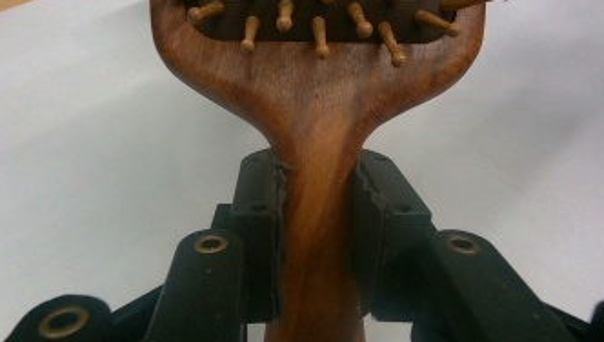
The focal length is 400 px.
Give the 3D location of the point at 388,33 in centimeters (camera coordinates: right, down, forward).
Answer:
(1.7, -2.7, 7.9)

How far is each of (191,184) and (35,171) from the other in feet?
0.288

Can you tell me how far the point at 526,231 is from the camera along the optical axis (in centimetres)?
20.3

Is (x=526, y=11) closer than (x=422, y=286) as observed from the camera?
No

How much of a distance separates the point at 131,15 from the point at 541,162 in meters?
0.308

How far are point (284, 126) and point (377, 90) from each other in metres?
0.021

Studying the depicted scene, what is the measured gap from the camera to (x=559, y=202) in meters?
0.215

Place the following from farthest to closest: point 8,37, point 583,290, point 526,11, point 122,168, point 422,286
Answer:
point 526,11 > point 8,37 > point 122,168 > point 583,290 > point 422,286

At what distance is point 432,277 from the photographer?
0.067 m

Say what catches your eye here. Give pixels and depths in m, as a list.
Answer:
- hairbrush handle (313, 251): 0.086 m

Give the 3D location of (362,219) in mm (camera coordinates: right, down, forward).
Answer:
(12, 10, 82)

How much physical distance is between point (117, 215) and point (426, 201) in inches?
6.27

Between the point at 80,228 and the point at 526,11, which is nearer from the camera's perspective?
the point at 80,228

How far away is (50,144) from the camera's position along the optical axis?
220 mm

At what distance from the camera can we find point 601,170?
232 mm

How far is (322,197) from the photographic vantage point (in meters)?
0.086

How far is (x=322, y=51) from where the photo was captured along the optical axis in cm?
7.7

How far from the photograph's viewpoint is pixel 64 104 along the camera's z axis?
0.242 meters
